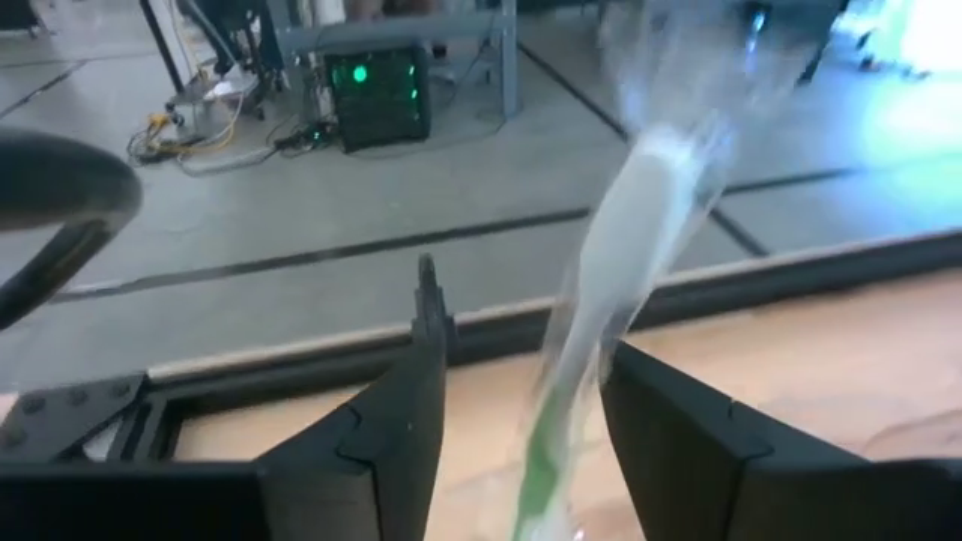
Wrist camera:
1. Which direction and how far sideways to align the fingertips with the toothbrush?
right: 1.9 cm
